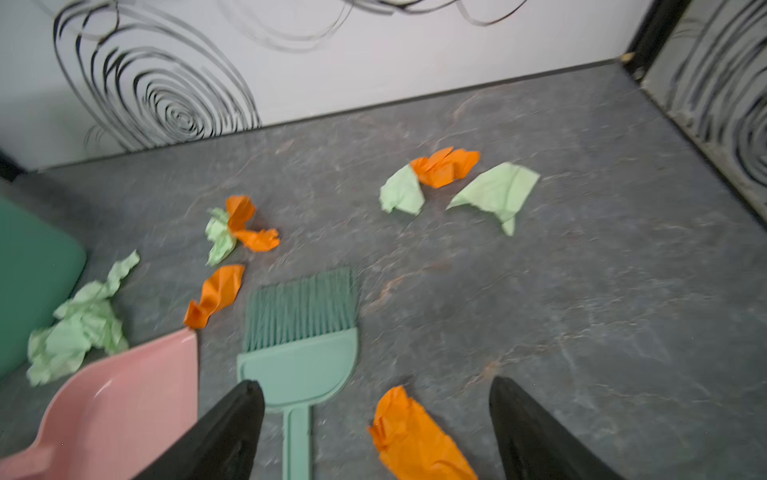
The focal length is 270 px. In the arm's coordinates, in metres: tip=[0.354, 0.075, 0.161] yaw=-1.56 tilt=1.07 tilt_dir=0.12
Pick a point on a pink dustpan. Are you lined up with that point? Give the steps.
Pink dustpan: pixel (124, 409)
Where the gripper would land if lowered vertically: (410, 413)
Error right in the image ≈ -0.289 m
Error up in the image ≈ 0.009 m
Image right, in the arm's axes = (cos(yaw), sin(yaw)) = (cos(-1.56), sin(-1.56)) = (0.011, -1.000)
Image up, in the arm's axes = (-sin(yaw), cos(yaw)) = (1.000, 0.011)
Move = error right × image right + error up × image up = -0.289 × (0.011, -1.000) + 0.009 × (1.000, 0.011) = (0.006, 0.289) m
New position = tip + move = (0.354, 0.075) + (0.006, 0.289) = (0.360, 0.364) m
Length of the move = √(0.006² + 0.289²) = 0.289 m
Lined up (within 0.02 m)? 0.289 ≥ 0.02, so no
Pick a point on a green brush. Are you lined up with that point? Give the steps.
Green brush: pixel (299, 357)
Where the gripper would land if lowered vertically: (410, 413)
Error right in the image ≈ -0.103 m
Error up in the image ≈ 0.045 m
Image right, in the arm's axes = (cos(yaw), sin(yaw)) = (cos(-1.56), sin(-1.56)) = (0.011, -1.000)
Image up, in the arm's axes = (-sin(yaw), cos(yaw)) = (1.000, 0.011)
Move = error right × image right + error up × image up = -0.103 × (0.011, -1.000) + 0.045 × (1.000, 0.011) = (0.044, 0.103) m
New position = tip + move = (0.354, 0.075) + (0.044, 0.103) = (0.398, 0.178) m
Length of the move = √(0.044² + 0.103²) = 0.112 m
Lined up (within 0.02 m)? 0.112 ≥ 0.02, so no
